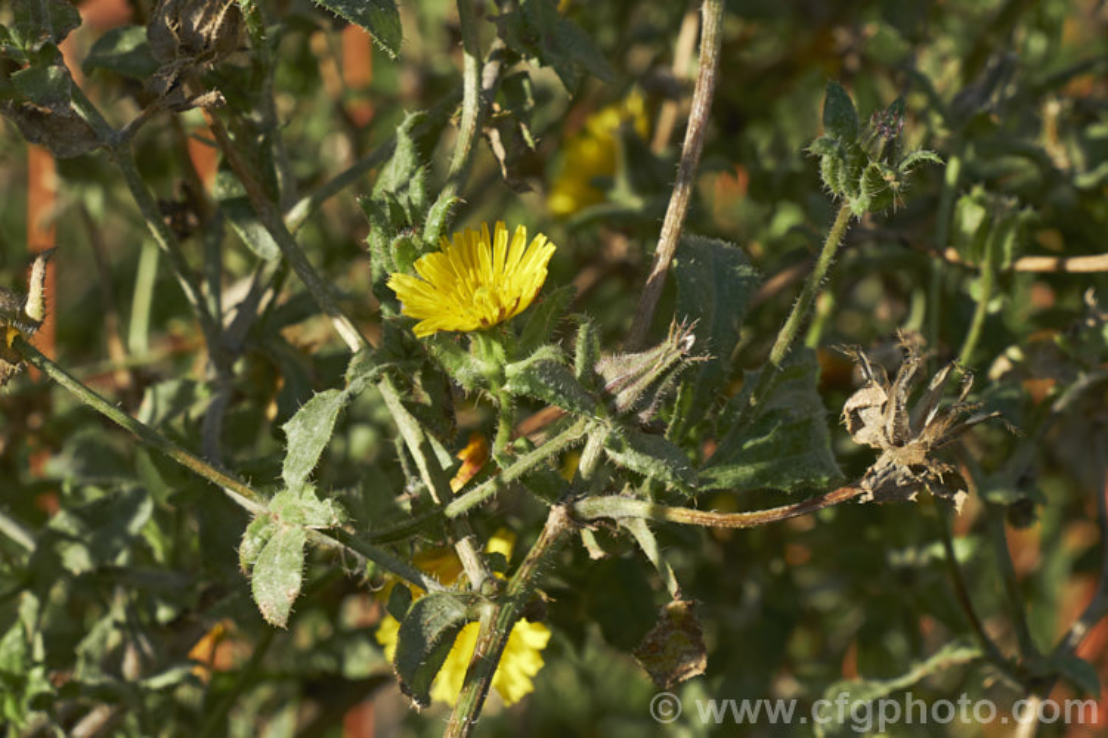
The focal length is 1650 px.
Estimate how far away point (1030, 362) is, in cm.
30.9
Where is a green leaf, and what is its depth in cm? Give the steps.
Location: (712, 310)
Endpoints: (696, 421), (715, 239)
Size in the image = √((715 − 696)² + (421 − 239)²) = 183 px
True size ≈ 2.9 cm
Depth = focal length × true size / size in the image = 1650 × 2.9 / 183 = 26.1 cm
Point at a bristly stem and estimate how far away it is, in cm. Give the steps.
Location: (211, 473)
Endpoints: (14, 346), (442, 588)
Size in the image = √((442 − 14)² + (588 − 346)²) = 492 px
True size ≈ 7.2 cm
Depth = focal length × true size / size in the image = 1650 × 7.2 / 492 = 24.1 cm
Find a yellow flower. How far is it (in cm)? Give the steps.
Location: (467, 636)
Endpoints: (415, 557), (525, 695)
Size in the image = √((525 − 415)² + (695 − 557)²) = 176 px
True size ≈ 3.0 cm
Depth = focal length × true size / size in the image = 1650 × 3.0 / 176 = 28.1 cm
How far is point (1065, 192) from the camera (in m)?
0.335
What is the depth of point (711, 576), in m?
0.360
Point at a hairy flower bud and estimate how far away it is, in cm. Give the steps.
Location: (647, 372)
Endpoints: (612, 400), (695, 335)
Size in the image = √((695 − 612)² + (400 − 335)²) = 105 px
True size ≈ 1.5 cm
Depth = focal length × true size / size in the image = 1650 × 1.5 / 105 = 23.6 cm
